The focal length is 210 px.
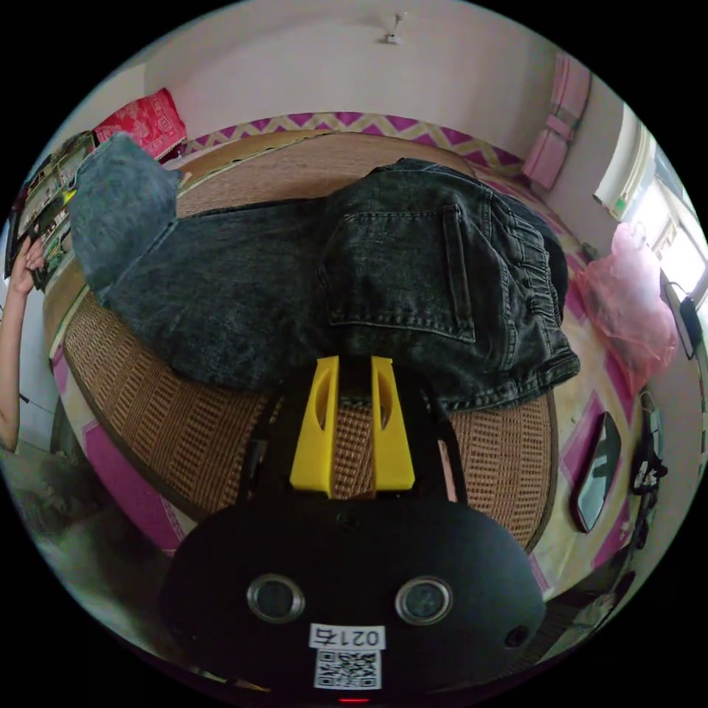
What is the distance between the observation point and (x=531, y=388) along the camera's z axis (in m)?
0.18

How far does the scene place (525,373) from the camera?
0.608ft

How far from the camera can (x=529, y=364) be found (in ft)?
0.61

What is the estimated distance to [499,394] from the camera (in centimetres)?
17.7

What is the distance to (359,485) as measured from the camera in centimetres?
14.8
